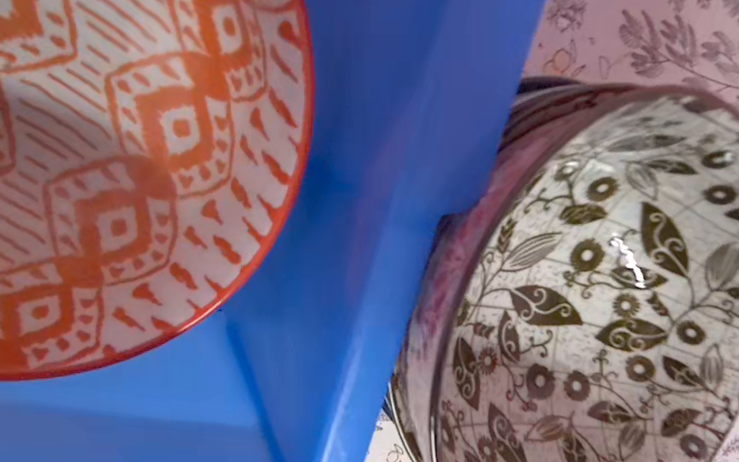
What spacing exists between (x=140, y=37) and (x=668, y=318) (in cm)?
17.1

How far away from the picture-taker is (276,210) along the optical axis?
134 mm

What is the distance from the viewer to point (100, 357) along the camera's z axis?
0.437 feet

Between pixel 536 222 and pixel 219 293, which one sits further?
pixel 536 222

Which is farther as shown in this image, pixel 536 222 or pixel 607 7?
pixel 607 7

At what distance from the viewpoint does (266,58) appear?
0.450 feet

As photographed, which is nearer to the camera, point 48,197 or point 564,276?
point 48,197

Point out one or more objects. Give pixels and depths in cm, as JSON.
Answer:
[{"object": "black-white leaf-patterned bowl", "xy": [601, 337], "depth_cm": 18.5}]

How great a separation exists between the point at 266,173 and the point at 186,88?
4.0cm

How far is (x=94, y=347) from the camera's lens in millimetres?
135

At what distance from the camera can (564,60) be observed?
0.230 metres

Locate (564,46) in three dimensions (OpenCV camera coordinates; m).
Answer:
(0.078, -0.066, 0.229)

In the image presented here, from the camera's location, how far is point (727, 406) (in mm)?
161

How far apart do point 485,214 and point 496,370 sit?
0.081m

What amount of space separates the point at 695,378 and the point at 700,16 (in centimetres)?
15.8

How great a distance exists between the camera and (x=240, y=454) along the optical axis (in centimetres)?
13.4

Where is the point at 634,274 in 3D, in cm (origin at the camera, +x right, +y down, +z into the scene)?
(8.7, 1.4, 18.0)

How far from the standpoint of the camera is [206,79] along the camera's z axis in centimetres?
15.8
